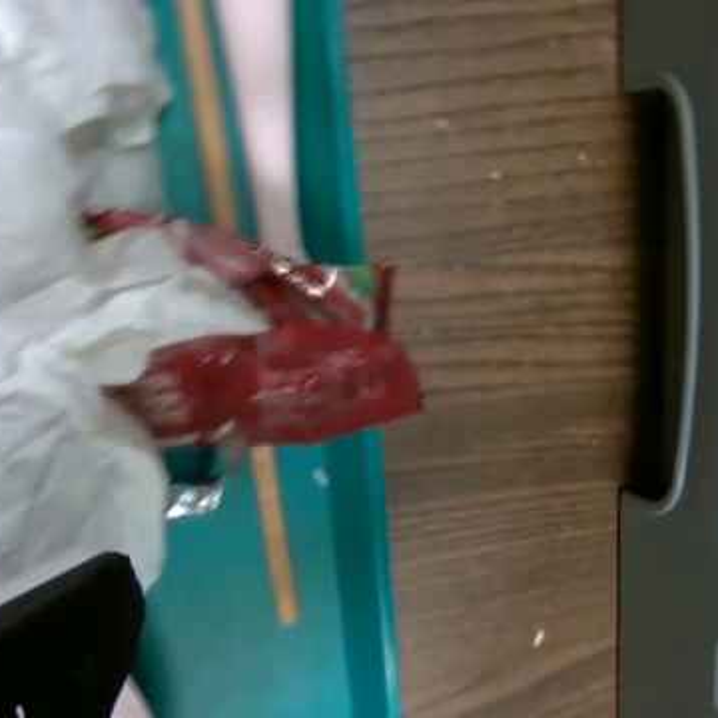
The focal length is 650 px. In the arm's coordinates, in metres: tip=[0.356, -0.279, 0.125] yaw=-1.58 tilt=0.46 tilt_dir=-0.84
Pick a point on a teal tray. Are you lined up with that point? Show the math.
Teal tray: at (230, 665)
Where the gripper would land: (338, 439)
Error right in the picture ≈ -0.030 m
Error up in the picture ≈ -0.087 m
Picture right, in the arm's axes = (cos(yaw), sin(yaw)) = (cos(-1.58), sin(-1.58)) = (-0.009, -1.000)
Picture up, in the arm's axes = (-sin(yaw), cos(yaw)) = (1.000, -0.009)
Move = error right × picture right + error up × picture up = -0.030 × (-0.009, -1.000) + (-0.087) × (1.000, -0.009) = (-0.087, 0.031) m
Target = tip + move = (0.356, -0.279) + (-0.087, 0.031) = (0.269, -0.248) m
Length of the move = √((-0.087)² + 0.031²) = 0.092 m
Lined up (within 0.02 m)? 0.092 ≥ 0.02, so no
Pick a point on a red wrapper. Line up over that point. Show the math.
Red wrapper: at (296, 385)
Where the gripper would land: (338, 439)
Error right in the picture ≈ -0.011 m
Error up in the picture ≈ 0.015 m
Picture right, in the arm's axes = (cos(yaw), sin(yaw)) = (cos(-1.58), sin(-1.58)) = (-0.009, -1.000)
Picture up, in the arm's axes = (-sin(yaw), cos(yaw)) = (1.000, -0.009)
Move = error right × picture right + error up × picture up = -0.011 × (-0.009, -1.000) + 0.015 × (1.000, -0.009) = (0.015, 0.011) m
Target = tip + move = (0.356, -0.279) + (0.015, 0.011) = (0.371, -0.268) m
Length of the move = √(0.015² + 0.011²) = 0.019 m
Lined up to begin with (within 0.02 m)? 0.019 < 0.02, so yes
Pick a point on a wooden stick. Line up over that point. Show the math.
Wooden stick: at (206, 106)
Where the gripper would land: (338, 439)
Error right in the picture ≈ -0.030 m
Error up in the picture ≈ 0.091 m
Picture right, in the arm's axes = (cos(yaw), sin(yaw)) = (cos(-1.58), sin(-1.58)) = (-0.009, -1.000)
Picture up, in the arm's axes = (-sin(yaw), cos(yaw)) = (1.000, -0.009)
Move = error right × picture right + error up × picture up = -0.030 × (-0.009, -1.000) + 0.091 × (1.000, -0.009) = (0.091, 0.029) m
Target = tip + move = (0.356, -0.279) + (0.091, 0.029) = (0.447, -0.250) m
Length of the move = √(0.091² + 0.029²) = 0.096 m
Lined up to begin with (within 0.02 m)? 0.096 ≥ 0.02, so no
